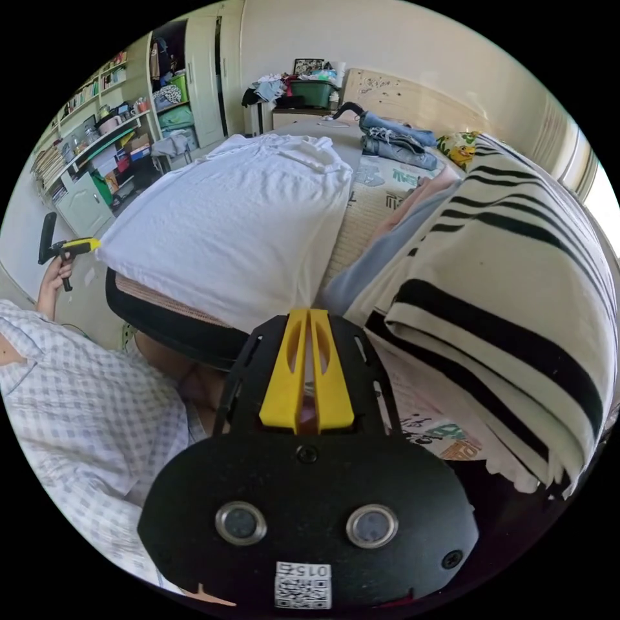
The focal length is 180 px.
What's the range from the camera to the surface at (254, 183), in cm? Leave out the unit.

35

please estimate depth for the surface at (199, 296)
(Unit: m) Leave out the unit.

0.25

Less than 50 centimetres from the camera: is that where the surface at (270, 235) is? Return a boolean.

true

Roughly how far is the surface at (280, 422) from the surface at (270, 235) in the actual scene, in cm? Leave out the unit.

29

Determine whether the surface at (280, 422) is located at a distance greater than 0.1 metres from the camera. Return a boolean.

false

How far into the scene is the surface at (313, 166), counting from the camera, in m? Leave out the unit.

0.41

